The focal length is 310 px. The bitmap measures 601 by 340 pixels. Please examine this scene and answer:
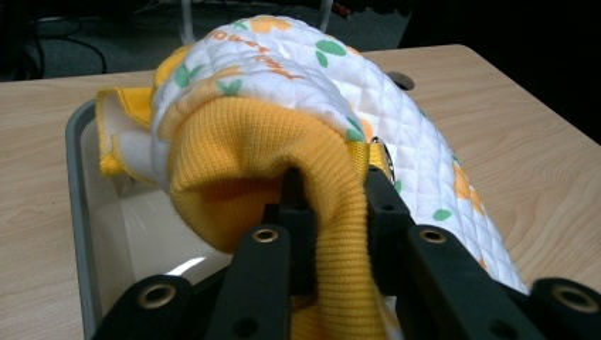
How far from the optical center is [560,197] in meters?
0.39

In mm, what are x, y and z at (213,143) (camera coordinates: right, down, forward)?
(-22, -7, 78)

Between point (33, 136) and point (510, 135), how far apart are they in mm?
580

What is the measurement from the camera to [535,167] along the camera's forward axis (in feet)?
1.36

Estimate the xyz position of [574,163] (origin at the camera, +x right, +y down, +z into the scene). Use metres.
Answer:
(0.395, -0.010, 0.440)

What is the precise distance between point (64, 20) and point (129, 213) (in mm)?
1724

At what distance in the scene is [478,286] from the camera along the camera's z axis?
0.05 metres

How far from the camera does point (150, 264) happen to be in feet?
0.75

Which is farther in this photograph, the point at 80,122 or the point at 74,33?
the point at 74,33

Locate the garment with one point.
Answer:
(298,91)

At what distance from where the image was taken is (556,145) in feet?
1.51

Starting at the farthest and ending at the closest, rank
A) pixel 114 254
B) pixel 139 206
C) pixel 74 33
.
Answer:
pixel 74 33
pixel 139 206
pixel 114 254

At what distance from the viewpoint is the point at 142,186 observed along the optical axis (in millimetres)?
264

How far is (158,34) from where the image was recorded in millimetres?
1538

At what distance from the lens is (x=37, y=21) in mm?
1395

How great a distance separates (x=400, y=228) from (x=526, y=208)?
1.228 feet

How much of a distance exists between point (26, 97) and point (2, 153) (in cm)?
7.4

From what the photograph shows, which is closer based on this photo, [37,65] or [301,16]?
[37,65]
